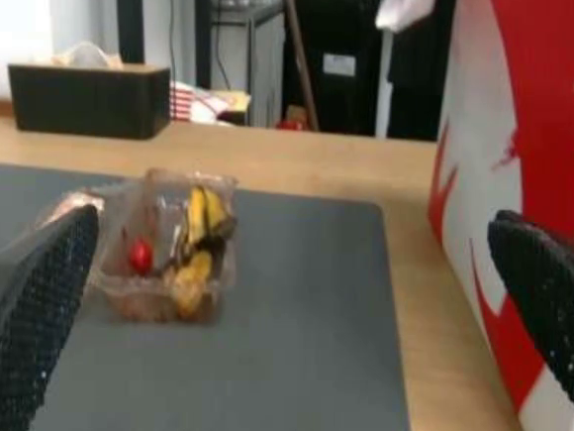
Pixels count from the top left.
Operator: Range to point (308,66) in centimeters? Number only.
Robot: 270.4
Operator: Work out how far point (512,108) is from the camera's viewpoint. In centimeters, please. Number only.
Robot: 28.4
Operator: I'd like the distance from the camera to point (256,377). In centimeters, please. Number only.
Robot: 31.4
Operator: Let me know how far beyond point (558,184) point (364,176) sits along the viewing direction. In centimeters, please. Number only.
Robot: 38.6
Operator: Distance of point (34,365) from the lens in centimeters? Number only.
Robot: 8.7
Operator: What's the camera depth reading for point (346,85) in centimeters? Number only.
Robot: 270.7
